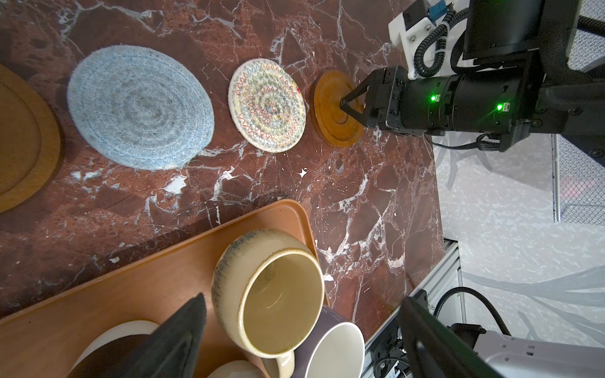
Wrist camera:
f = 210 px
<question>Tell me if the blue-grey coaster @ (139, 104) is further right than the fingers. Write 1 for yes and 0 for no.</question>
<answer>0</answer>
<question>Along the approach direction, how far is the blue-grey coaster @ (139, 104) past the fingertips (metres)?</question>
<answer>0.143 m forward.</answer>
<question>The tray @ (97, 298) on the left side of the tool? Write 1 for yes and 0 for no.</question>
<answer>1</answer>
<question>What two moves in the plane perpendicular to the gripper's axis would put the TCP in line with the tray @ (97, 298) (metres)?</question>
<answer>It's 0.170 m left and 0.070 m down in the gripper's frame.</answer>
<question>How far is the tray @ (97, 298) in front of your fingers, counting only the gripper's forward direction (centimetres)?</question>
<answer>I'd say 6.2 cm.</answer>
